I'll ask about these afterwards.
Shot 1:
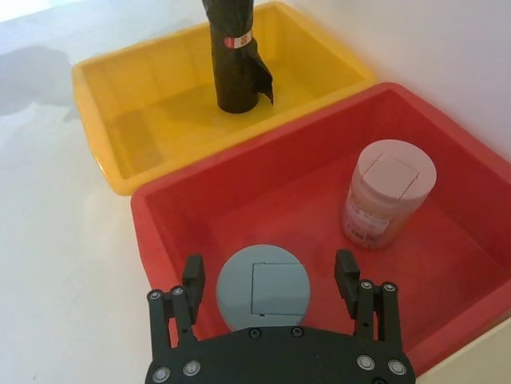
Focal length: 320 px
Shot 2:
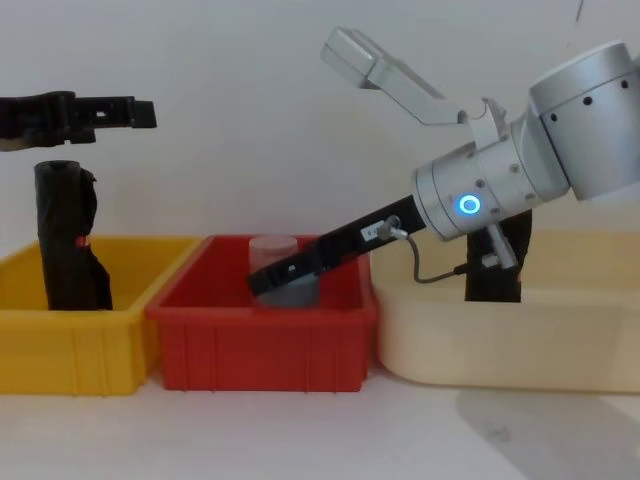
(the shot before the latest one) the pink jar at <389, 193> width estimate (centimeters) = 4.6
